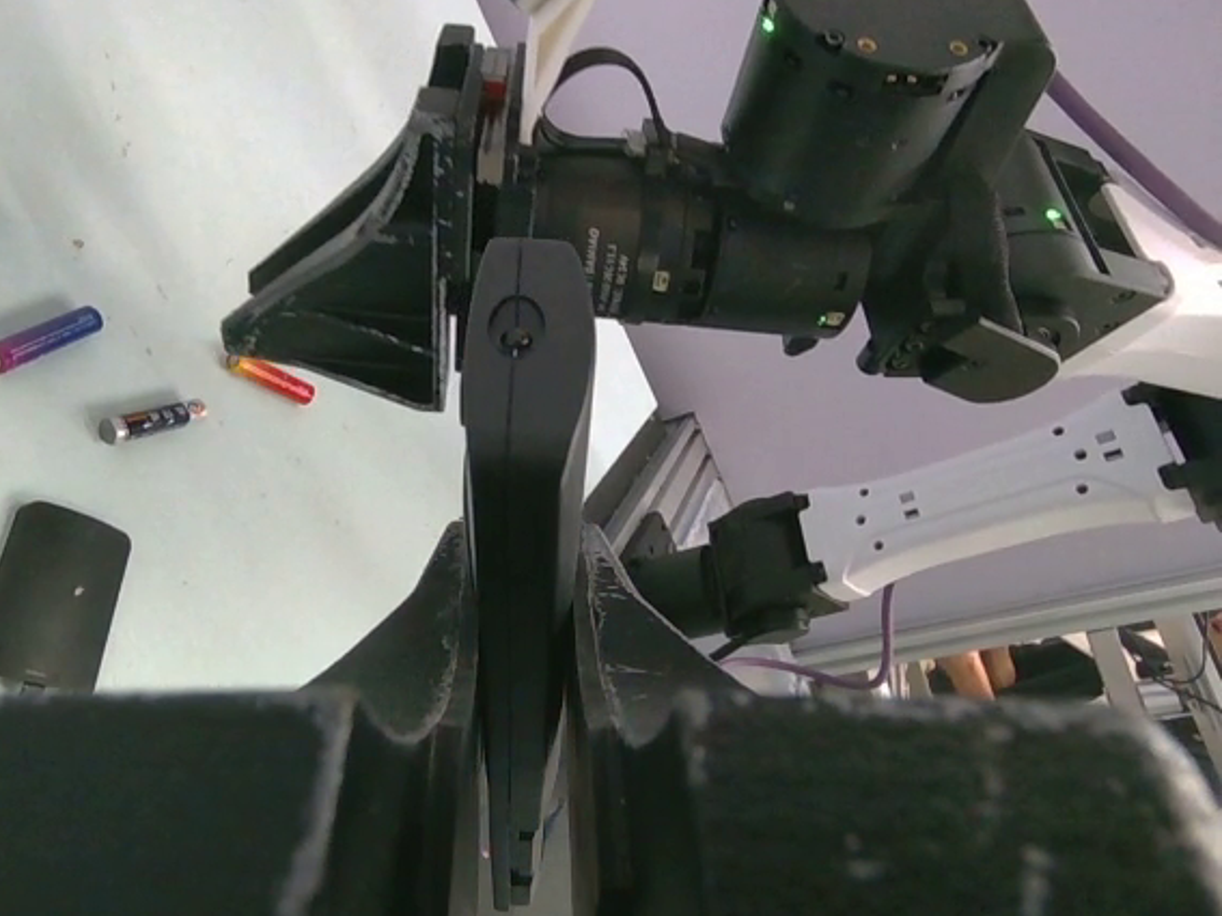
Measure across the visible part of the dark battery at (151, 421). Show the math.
Physical span ≈ 4.2 cm
Endpoints: (99, 433), (206, 409)
Span in the image = sqrt((206 - 99)^2 + (433 - 409)^2) = 110 px
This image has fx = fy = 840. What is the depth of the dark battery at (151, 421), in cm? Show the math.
Depth = focal length * physical span / span in the image = 840 * 4.2 / 110 = 32.1 cm
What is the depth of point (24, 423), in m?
0.28
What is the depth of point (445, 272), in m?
0.24
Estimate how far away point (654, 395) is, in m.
0.89
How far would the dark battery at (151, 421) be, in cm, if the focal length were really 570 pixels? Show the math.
Depth = focal length * physical span / span in the image = 570 * 4.2 / 110 = 21.8 cm
